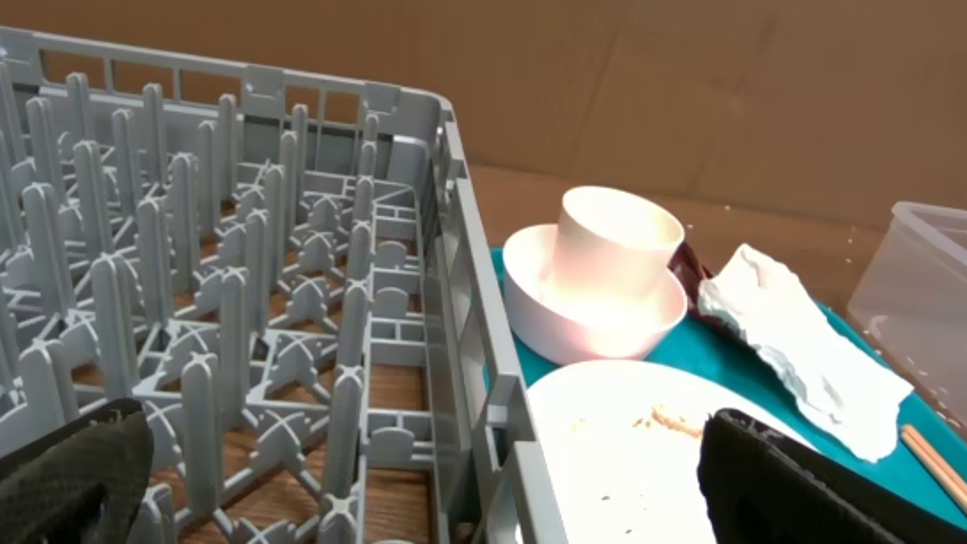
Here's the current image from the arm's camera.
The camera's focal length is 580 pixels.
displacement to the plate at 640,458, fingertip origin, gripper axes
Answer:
Right: 0.111 metres, down: 0.167 metres, forward: 0.145 metres.
